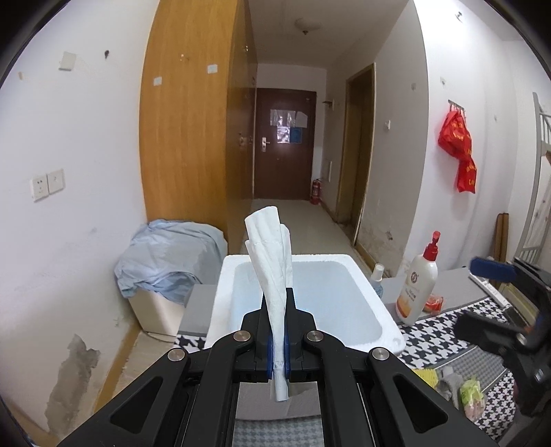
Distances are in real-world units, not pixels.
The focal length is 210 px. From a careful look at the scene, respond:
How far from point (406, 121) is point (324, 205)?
2281 millimetres

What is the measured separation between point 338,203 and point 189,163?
2152mm

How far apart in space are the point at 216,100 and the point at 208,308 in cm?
112.9

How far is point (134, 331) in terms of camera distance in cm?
101.8

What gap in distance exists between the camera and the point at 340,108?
2.462 meters

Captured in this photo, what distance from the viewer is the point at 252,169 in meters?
3.434

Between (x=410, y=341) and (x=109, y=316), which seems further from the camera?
(x=109, y=316)

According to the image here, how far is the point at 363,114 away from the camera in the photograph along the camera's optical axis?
7.101 feet

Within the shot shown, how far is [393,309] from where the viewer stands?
1.324 ft

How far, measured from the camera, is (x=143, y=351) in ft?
3.137

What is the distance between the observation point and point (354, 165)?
8.386 ft

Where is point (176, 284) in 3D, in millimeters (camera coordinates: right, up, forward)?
(-479, -214, 910)

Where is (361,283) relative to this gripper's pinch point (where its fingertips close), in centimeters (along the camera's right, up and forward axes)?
(10.2, -1.9, 10.9)

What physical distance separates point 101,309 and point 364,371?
3.892 ft

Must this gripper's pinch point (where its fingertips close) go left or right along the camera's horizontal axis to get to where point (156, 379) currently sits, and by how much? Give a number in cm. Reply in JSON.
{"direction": "left", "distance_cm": 4.1}

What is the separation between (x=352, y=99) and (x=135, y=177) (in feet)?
8.386

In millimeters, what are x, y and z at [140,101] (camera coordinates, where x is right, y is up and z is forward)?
(-865, 871, 921)

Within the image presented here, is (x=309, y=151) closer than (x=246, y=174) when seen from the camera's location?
No

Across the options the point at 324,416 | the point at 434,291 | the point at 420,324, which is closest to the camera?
the point at 324,416

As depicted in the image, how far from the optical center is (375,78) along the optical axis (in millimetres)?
1455

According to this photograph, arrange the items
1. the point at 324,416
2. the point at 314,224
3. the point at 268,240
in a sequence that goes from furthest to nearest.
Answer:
the point at 314,224
the point at 268,240
the point at 324,416

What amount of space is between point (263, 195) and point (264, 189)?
107 mm

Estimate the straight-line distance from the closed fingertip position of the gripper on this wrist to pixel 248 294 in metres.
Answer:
0.168

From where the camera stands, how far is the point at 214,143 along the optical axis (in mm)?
1108

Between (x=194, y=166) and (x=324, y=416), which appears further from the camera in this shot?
(x=194, y=166)

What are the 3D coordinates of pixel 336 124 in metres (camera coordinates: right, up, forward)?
(0.865, 1.665, 2.663)

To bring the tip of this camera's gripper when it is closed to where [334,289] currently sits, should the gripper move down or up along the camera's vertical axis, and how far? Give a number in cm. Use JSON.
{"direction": "down", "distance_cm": 3.6}
